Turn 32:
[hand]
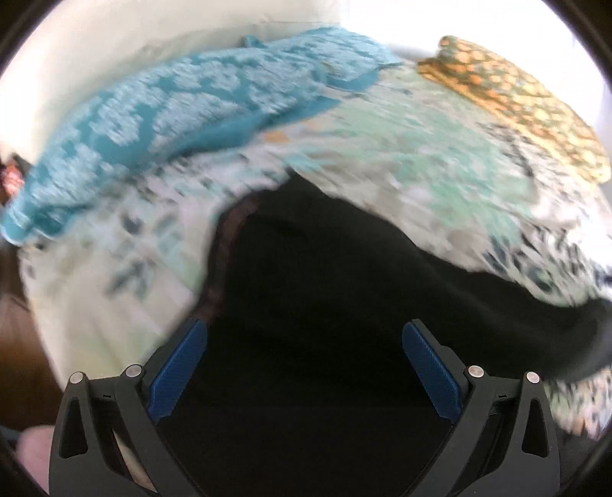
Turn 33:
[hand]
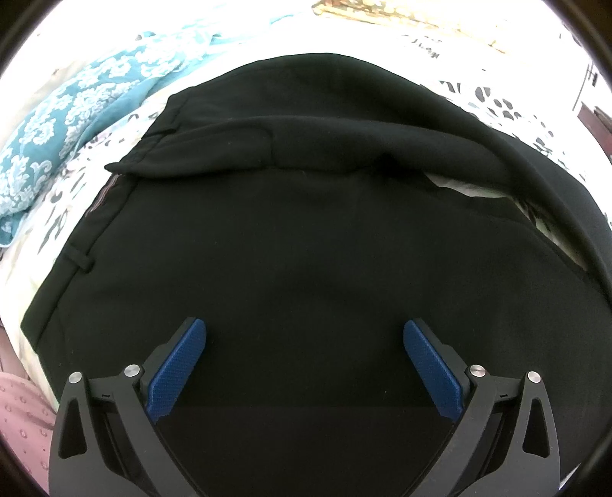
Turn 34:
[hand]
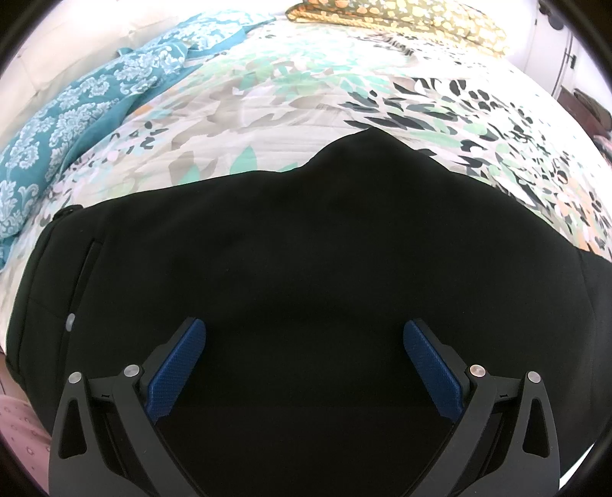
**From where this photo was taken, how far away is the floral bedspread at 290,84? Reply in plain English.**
Seen from the camera, the floral bedspread at 290,84 lies at a depth of 27.6 cm.

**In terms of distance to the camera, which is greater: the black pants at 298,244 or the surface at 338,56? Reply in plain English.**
Comparing the black pants at 298,244 with the surface at 338,56, the object at greater depth is the surface at 338,56.

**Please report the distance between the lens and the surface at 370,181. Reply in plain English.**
The distance from the camera to the surface at 370,181 is 12.6 cm.

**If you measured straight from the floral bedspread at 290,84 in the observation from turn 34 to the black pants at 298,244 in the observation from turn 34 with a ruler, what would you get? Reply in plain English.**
The floral bedspread at 290,84 in the observation from turn 34 and the black pants at 298,244 in the observation from turn 34 are 28.5 cm apart.

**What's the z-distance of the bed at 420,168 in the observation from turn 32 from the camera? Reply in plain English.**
From the lens, the bed at 420,168 in the observation from turn 32 is about 32.1 cm away.

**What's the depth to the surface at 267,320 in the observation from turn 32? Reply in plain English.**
Relative to the camera, the surface at 267,320 in the observation from turn 32 sits at a depth of 17.8 cm.

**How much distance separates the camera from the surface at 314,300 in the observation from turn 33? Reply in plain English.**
Judging by eye, the surface at 314,300 in the observation from turn 33 is 10.5 cm from the camera.

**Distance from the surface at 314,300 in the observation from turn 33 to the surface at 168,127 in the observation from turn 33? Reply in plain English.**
The distance separating the surface at 168,127 in the observation from turn 33 and the surface at 314,300 in the observation from turn 33 is roughly 24.0 cm.

